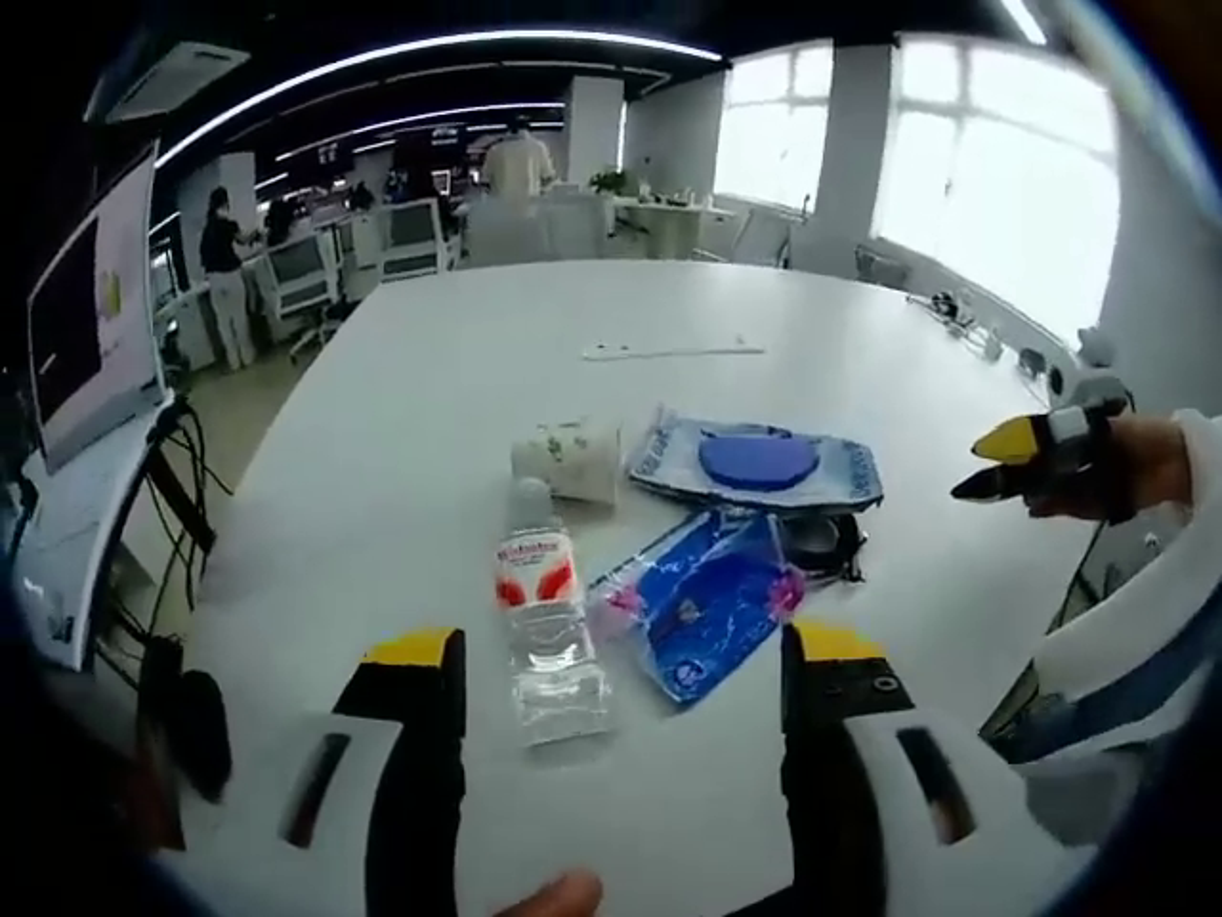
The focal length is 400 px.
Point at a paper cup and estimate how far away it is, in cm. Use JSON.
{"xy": [566, 459], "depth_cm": 29.7}
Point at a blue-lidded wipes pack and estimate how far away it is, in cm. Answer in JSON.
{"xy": [758, 463], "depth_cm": 33.2}
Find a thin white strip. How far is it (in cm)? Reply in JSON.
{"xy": [669, 350], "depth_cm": 56.7}
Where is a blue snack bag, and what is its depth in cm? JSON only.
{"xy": [694, 597], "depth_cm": 25.0}
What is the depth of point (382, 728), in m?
0.054
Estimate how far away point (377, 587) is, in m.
0.247
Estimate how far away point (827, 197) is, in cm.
239.9
